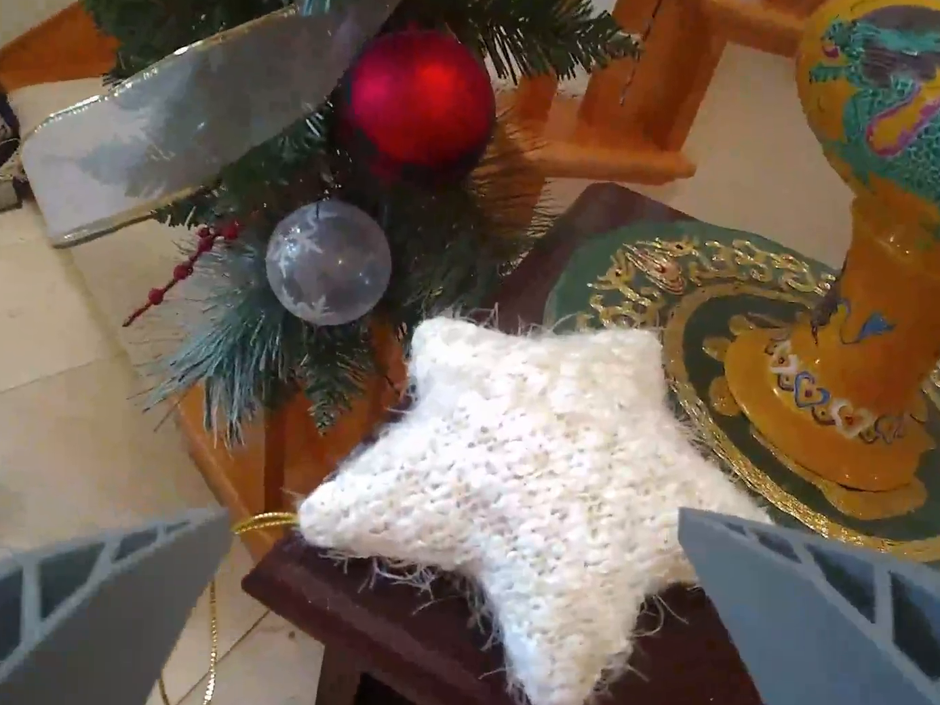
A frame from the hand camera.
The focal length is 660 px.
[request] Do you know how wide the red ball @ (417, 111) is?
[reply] 7.4 centimetres
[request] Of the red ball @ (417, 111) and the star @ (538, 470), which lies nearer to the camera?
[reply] the star
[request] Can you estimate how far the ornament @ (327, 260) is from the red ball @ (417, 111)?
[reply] 12.3 centimetres
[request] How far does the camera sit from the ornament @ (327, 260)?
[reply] 39.4 centimetres
